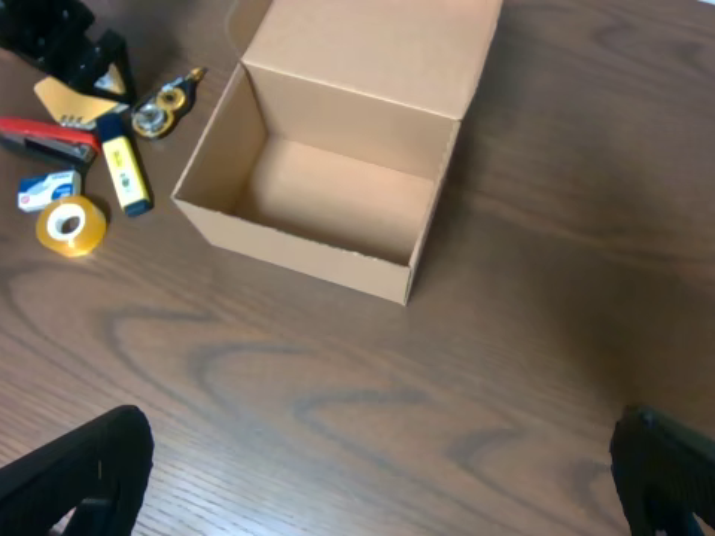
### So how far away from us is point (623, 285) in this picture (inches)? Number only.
17.0

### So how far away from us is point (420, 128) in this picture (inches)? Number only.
15.8

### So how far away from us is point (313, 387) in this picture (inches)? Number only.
16.3

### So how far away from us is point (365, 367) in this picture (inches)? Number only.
16.5

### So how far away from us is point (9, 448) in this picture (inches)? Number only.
16.1

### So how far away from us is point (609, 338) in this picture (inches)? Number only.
16.4

